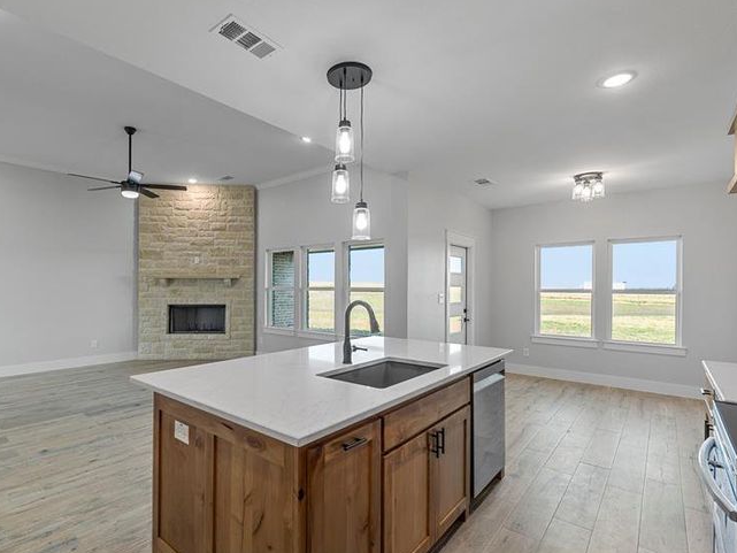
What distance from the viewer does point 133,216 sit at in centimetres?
644

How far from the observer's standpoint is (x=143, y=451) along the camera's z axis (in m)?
3.04

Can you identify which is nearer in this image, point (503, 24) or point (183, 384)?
point (183, 384)

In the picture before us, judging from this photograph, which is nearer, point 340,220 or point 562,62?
point 562,62

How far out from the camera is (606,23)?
2132mm

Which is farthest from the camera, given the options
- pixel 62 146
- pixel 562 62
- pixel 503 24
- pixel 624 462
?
pixel 62 146

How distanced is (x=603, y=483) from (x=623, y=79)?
2.62 metres

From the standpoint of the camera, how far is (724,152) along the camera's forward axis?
423cm

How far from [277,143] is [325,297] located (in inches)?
90.9

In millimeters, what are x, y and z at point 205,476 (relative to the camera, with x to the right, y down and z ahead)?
(-658, 794, 1563)

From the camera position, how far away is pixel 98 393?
4449 millimetres

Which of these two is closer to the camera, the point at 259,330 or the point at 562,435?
the point at 562,435

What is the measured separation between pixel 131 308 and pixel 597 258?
7.08 meters

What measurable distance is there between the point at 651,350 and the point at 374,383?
15.3 feet

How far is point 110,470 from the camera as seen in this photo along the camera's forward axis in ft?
8.87

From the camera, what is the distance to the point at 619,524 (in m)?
2.52

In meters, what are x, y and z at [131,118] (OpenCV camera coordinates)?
(-2.34, -1.54, 3.77)

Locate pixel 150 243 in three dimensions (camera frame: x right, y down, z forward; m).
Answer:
(-3.62, -0.55, 6.36)

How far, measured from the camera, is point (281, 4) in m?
1.80

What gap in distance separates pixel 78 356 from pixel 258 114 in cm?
514

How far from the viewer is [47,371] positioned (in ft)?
17.4

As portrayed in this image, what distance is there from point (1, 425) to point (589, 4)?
5.21 metres

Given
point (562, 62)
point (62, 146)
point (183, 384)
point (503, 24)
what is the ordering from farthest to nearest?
point (62, 146), point (562, 62), point (503, 24), point (183, 384)
